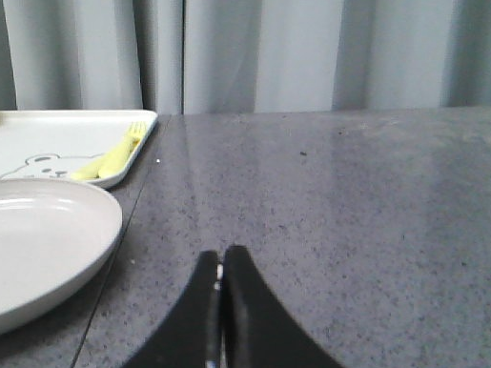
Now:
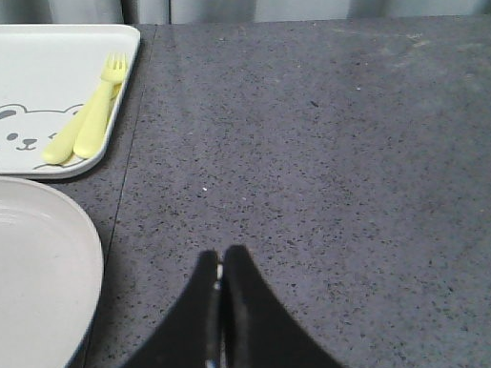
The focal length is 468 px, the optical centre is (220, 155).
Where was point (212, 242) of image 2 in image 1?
[213, 225]
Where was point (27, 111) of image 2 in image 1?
[60, 157]
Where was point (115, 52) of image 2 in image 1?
[136, 124]
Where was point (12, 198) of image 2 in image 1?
[46, 195]
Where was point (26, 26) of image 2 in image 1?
[62, 111]
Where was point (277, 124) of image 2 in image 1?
[271, 163]
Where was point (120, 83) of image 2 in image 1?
[139, 140]
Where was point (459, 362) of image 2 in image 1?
[429, 288]
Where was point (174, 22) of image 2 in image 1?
[186, 113]
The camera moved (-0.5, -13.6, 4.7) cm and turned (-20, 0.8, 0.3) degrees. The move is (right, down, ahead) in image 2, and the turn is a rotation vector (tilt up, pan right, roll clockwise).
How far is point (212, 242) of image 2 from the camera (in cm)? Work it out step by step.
Match in image 1: (213, 225)
Lens distortion: small
Without the rotation = (213, 225) rotated by (20, -0.8, -0.3) degrees = (206, 60)
Shift in y = 60 − 242 = -182 px
Pixels from centre = 60 − 155 = -95 px
Depth = (focal length × move down − pixels from centre × move ahead) / shift = (468 × (-13.6) − (-95) × 4.7) / (-182) = (-6364.8 − (-446.5)) / (-182) = -5918.3 / (-182) = 32.5 cm
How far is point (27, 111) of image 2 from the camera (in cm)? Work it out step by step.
Match in image 1: (60, 157)
Lens distortion: small
Without the rotation = (60, 157) rotated by (20, -0.8, -0.3) degrees = (42, -13)
Shift in y = -13 − 111 = -124 px
Pixels from centre = -13 − 155 = -168 px
Depth = (focal length × move down − pixels from centre × move ahead) / shift = (468 × (-13.6) − (-168) × 4.7) / (-124) = (-6364.8 − (-789.6)) / (-124) = -5575.2 / (-124) = 45.0 cm
